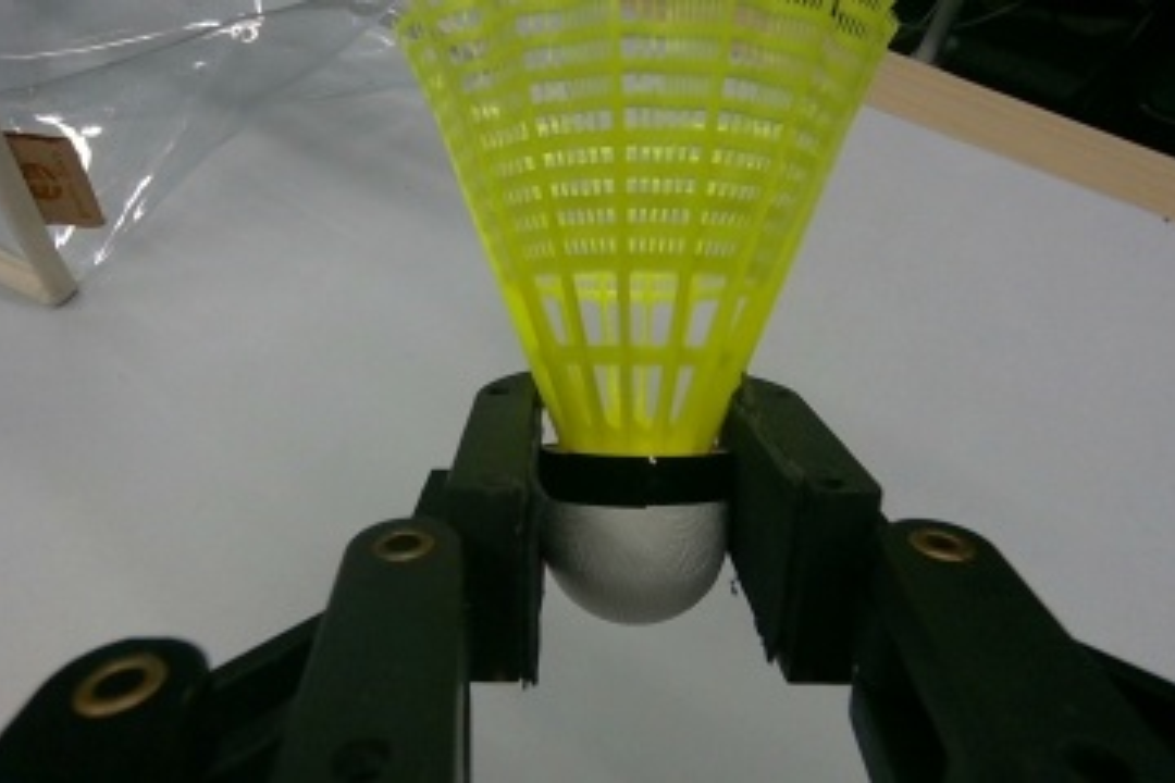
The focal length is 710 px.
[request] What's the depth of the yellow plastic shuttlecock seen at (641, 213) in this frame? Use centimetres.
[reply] The depth is 7.9 centimetres.
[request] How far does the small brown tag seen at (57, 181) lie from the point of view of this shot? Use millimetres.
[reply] Maybe 217 millimetres.
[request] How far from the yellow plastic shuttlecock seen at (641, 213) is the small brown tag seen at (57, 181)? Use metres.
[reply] Straight line: 0.221 metres.
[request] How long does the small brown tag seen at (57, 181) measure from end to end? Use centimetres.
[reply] It's 3.0 centimetres long.
